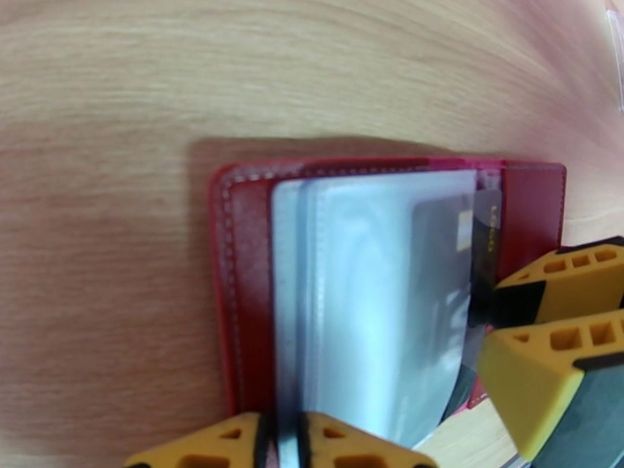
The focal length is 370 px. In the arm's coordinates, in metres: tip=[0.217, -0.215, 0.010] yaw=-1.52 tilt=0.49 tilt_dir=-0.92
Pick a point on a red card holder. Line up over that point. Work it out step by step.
Red card holder: pixel (531, 186)
Going straight down, the gripper lands at: (284, 425)
Offset right in the image: about 0.103 m
Offset up in the image: about 0.064 m
Image right, in the arm's axes = (cos(yaw), sin(yaw)) = (cos(-1.52), sin(-1.52)) = (0.051, -0.999)
Image up, in the arm's axes = (-sin(yaw), cos(yaw)) = (0.999, 0.051)
Move = offset right * image right + offset up * image up = 0.103 * (0.051, -0.999) + 0.064 * (0.999, 0.051) = (0.069, -0.100) m
Goal = tip + move = (0.217, -0.215) + (0.069, -0.100) = (0.286, -0.315) m
Length of the move = sqrt(0.069^2 + (-0.100)^2) = 0.121 m
Already lined up (within 0.02 m)? 0.121 >= 0.02, so no
